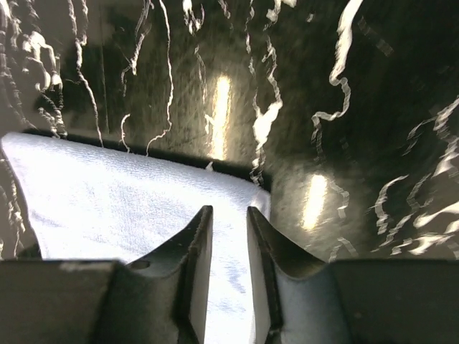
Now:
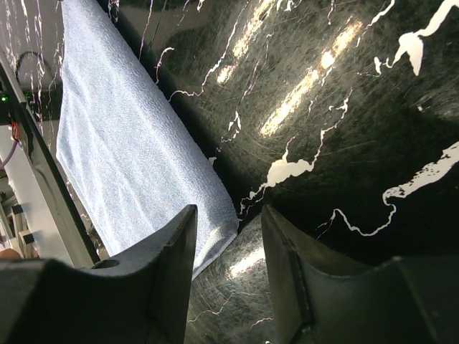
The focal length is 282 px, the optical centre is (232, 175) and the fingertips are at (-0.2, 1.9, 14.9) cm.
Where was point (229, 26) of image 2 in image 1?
[164, 66]
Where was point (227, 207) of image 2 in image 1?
[246, 186]
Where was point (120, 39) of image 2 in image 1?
[80, 144]
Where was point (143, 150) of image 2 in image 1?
[149, 214]
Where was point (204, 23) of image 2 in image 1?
[145, 79]
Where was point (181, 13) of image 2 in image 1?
[122, 85]
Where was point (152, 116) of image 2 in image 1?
[145, 171]
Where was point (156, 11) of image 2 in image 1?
[100, 100]
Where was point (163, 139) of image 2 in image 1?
[163, 178]
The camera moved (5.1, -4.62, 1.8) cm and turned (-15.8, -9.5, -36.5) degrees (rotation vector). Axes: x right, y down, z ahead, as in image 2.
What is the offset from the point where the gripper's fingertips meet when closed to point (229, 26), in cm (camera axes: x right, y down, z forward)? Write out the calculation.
Match in image 1: (164, 66)
Lens distortion: small
Without the rotation = (164, 66) rotated by (15.8, 9.5, 36.5) degrees = (319, -39)
Shift in x = 319 - 229 = 90 px
Pixels from centre = 319 - 232 = 87 px
Depth = (focal length * move right - pixels from centre * move ahead) / shift = (282 * 5.1 - 87 * 1.8) / 90 = (1438.2 - 156.6) / 90 = 1281.6 / 90 = 14.2 cm
Right of the camera = (x - centre x) * depth / focal length = (229 - 232) * 14.2 / 282 = -0.2 cm
Down from the camera = (y - centre y) * depth / focal length = (26 - 175) * 14.2 / 282 = -7.5 cm
From the fingertips = (right, down, depth) - fingertips = (-0.2, -7.5, 14.2) - (-0.2, 1.9, 14.9) = (0.0, -9.4, -0.7) cm
Between the fingers? no
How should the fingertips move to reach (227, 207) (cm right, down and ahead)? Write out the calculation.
Match in image 1: (246, 186)
Lens distortion: small
Without the rotation = (246, 186) rotated by (15.8, 9.5, 36.5) degrees = (307, 133)
Shift in x = 307 - 227 = 80 px
Pixels from centre = 307 - 232 = 75 px
Depth = (focal length * move right - pixels from centre * move ahead) / shift = (282 * 5.1 - 75 * 1.8) / 80 = (1438.2 - 135) / 80 = 1303.2 / 80 = 16.3 cm
Right of the camera = (x - centre x) * depth / focal length = (227 - 232) * 16.3 / 282 = -0.3 cm
Down from the camera = (y - centre y) * depth / focal length = (207 - 175) * 16.3 / 282 = 1.8 cm
From the fingertips = (right, down, depth) - fingertips = (-0.3, 1.8, 16.3) - (-0.2, 1.9, 14.9) = (-0.1, -0.1, 1.4) cm
Between the fingers? maybe
